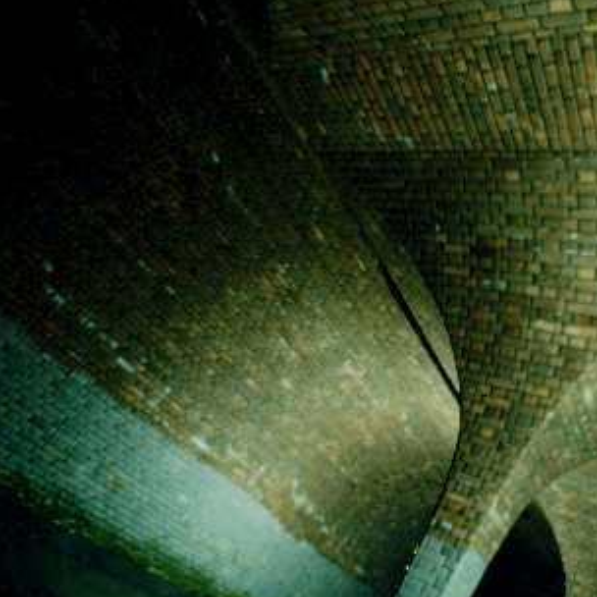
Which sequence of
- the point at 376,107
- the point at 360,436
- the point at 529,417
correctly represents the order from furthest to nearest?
the point at 360,436
the point at 376,107
the point at 529,417

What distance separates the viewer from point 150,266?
26.4 ft

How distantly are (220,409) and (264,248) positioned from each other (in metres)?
2.53

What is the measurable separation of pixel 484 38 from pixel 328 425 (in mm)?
6916

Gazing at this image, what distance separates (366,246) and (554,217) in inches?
96.4

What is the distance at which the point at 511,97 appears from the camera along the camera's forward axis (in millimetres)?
4558

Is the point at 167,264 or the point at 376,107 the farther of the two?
the point at 167,264

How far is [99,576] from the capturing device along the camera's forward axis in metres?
7.86

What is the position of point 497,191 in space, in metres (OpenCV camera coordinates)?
(1.64, -0.85, 5.17)

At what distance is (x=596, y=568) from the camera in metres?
8.10

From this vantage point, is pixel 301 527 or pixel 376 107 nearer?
pixel 376 107

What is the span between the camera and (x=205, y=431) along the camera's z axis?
29.7ft

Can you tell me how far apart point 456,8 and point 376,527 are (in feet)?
32.2

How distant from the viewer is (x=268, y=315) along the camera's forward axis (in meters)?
8.74

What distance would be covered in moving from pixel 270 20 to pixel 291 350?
15.4ft

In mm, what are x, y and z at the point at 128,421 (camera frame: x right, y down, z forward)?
(-2086, 1614, 8317)

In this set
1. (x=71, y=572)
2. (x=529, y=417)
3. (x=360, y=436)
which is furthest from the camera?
(x=360, y=436)

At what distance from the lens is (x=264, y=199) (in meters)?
7.51

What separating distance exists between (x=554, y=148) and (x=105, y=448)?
20.5 ft

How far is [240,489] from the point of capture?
31.5ft

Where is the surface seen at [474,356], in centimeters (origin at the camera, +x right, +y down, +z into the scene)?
(161, 53, 560)

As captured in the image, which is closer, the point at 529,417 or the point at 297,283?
the point at 529,417

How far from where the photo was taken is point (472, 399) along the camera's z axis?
5.50 meters
